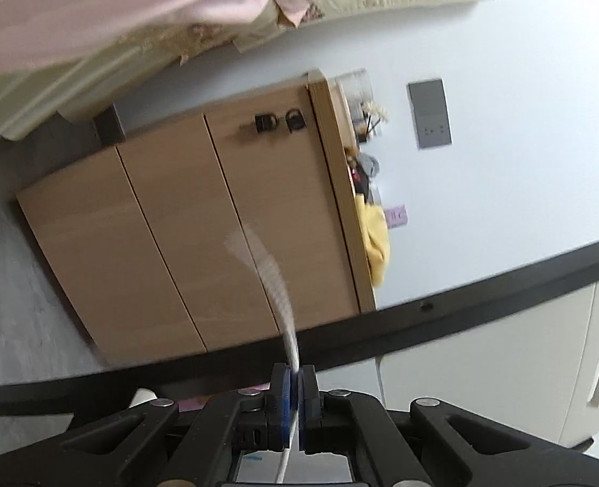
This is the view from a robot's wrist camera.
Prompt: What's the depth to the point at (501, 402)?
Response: 35.6 centimeters

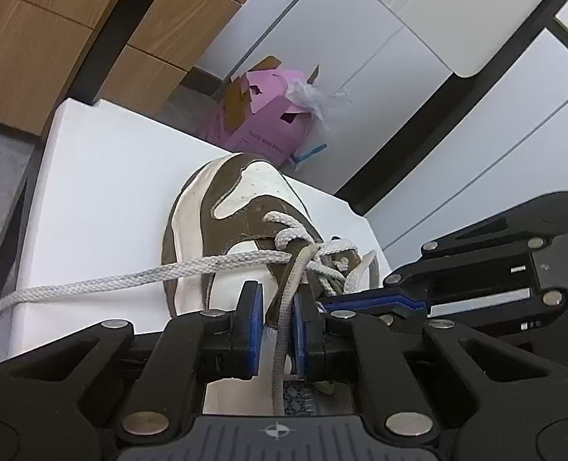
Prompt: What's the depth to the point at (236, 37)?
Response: 112.9 centimeters

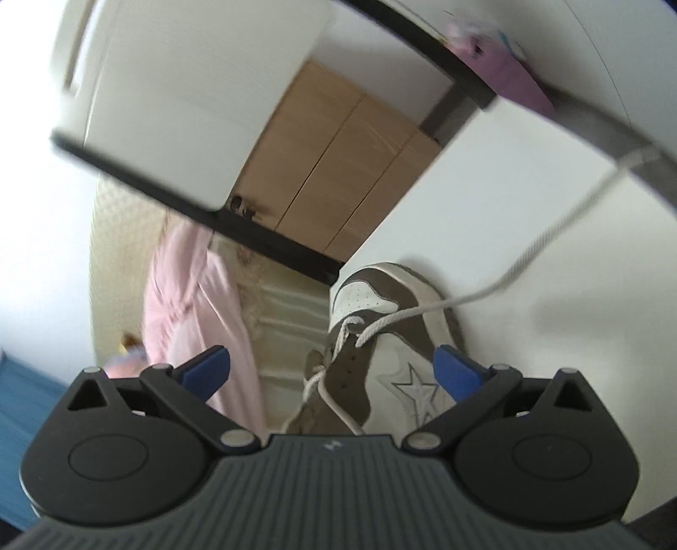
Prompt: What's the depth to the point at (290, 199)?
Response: 72.4 centimeters

